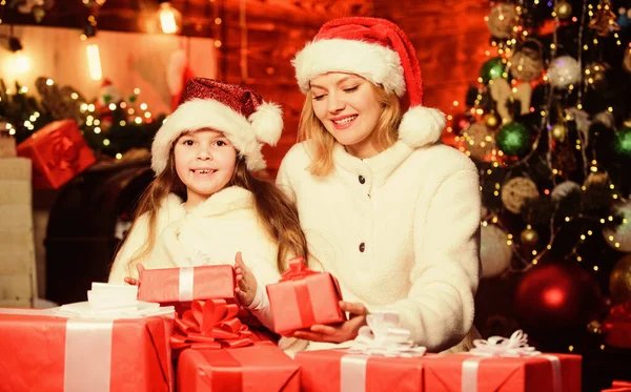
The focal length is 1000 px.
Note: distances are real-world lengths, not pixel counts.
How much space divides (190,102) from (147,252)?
0.47 metres

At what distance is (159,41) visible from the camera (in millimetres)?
6664

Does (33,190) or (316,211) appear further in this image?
(33,190)

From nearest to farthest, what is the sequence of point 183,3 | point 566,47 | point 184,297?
point 184,297 → point 566,47 → point 183,3

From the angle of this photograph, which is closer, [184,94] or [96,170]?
[184,94]

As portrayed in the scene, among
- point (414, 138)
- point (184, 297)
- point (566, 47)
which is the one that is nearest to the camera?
point (184, 297)

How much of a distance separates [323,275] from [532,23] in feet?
11.6

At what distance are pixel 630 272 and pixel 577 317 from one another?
0.34 metres

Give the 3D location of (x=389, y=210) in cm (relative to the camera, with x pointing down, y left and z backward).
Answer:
(4, -21, -285)

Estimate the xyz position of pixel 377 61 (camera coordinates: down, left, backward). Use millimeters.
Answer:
(-381, -174, -2844)

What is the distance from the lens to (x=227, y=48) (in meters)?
7.14

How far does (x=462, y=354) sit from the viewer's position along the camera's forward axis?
2.04 meters

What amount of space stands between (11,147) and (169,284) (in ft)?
9.46

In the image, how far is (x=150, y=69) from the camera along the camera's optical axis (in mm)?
6590

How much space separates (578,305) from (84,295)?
260 centimetres

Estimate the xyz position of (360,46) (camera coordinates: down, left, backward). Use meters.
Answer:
(-0.42, -0.13, -2.86)

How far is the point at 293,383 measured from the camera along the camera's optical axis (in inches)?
79.0

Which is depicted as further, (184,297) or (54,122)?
(54,122)

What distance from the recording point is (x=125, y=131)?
564 cm

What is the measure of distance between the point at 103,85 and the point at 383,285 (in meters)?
3.68

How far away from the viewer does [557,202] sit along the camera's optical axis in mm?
5125

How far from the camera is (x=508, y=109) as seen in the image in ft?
17.6

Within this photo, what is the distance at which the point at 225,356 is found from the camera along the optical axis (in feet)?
7.05
